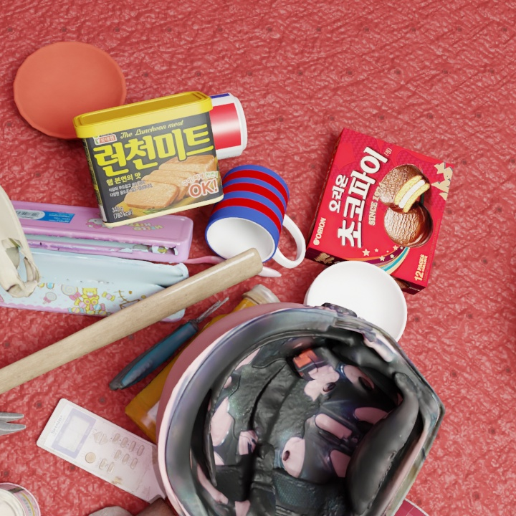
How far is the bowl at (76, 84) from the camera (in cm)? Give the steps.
Edge pixels: (13, 91), (126, 91)
Actual span ≈ 12.7 cm
Apparent span = 126 - 13 = 113 px
Focal length ≈ 660 px
Depth = focal length × actual span / apparent span = 660 × 12.7 / 113 = 74.2 cm
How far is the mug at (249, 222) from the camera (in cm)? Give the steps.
Edge pixels: (262, 166), (263, 262)
Actual span ≈ 10.1 cm
Apparent span = √((263 - 262)² + (262 - 166)²) = 96 px
Depth = focal length × actual span / apparent span = 660 × 10.1 / 96 = 69.4 cm
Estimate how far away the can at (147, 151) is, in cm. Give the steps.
Edge pixels: (77, 136), (213, 106)
Actual span ≈ 13.7 cm
Apparent span = √((213 - 77)² + (136 - 106)²) = 139 px
Depth = focal length × actual span / apparent span = 660 × 13.7 / 139 = 65.1 cm
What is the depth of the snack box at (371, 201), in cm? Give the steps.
Edge pixels: (366, 135), (326, 263)
Actual span ≈ 15.2 cm
Apparent span = √((366 - 326)² + (263 - 135)²) = 134 px
Depth = focal length × actual span / apparent span = 660 × 15.2 / 134 = 74.9 cm
